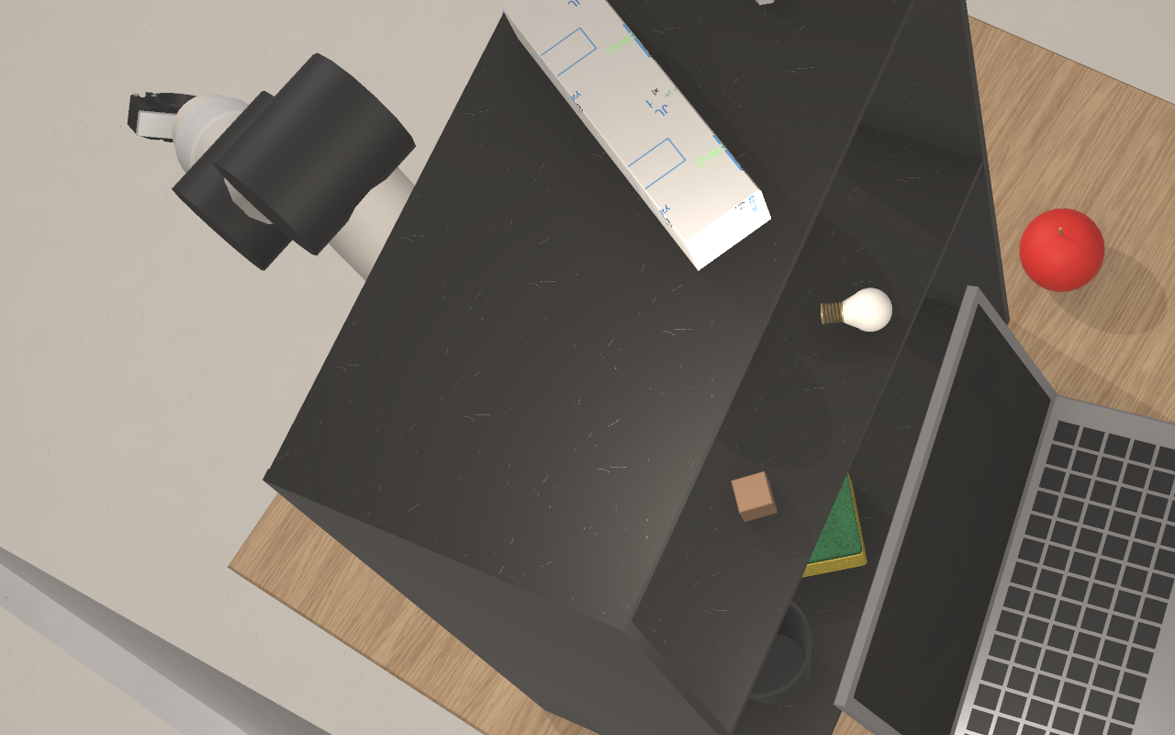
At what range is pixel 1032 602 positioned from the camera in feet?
4.98

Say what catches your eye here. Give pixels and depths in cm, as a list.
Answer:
- bulb (860,310): 130.6 cm
- block (754,496): 128.3 cm

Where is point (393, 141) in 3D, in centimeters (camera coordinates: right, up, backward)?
(-12.7, 14.8, -136.2)

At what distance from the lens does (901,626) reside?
4.589 feet

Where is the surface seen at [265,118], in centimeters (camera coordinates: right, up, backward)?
(-21.0, 16.2, -135.5)

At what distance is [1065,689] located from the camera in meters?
1.49

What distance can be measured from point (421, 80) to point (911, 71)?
168.2 cm

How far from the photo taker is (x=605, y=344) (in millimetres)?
1055

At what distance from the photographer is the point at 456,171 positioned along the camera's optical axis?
43.78 inches

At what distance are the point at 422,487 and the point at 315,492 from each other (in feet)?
0.19

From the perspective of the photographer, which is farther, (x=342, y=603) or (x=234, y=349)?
(x=234, y=349)

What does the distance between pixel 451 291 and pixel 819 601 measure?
0.58 meters

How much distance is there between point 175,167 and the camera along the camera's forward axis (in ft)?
9.63

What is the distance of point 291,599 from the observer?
1.67 m

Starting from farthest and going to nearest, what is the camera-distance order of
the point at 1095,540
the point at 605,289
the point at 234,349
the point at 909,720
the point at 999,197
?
the point at 234,349
the point at 999,197
the point at 1095,540
the point at 909,720
the point at 605,289

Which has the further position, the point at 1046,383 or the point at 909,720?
the point at 1046,383

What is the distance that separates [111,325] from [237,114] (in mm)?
1330

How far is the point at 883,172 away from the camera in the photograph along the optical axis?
136.5cm
